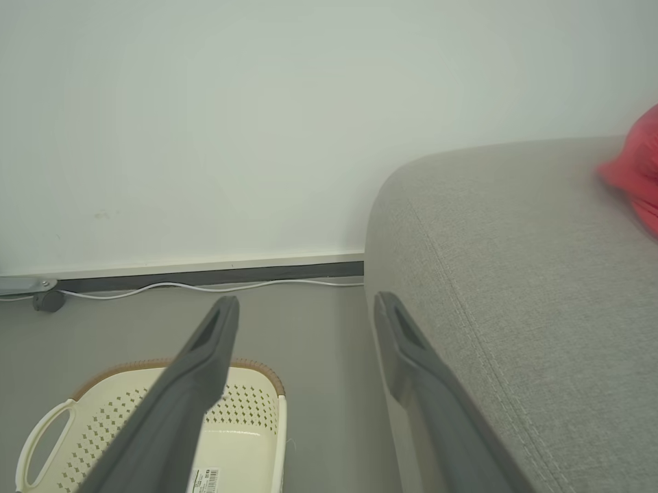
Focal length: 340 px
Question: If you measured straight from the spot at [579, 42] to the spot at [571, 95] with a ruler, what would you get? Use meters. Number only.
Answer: 0.082

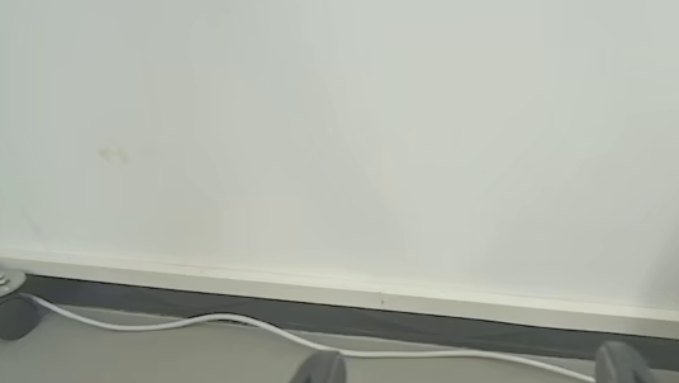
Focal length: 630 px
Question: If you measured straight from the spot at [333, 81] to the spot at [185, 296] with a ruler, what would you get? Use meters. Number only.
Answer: 0.360

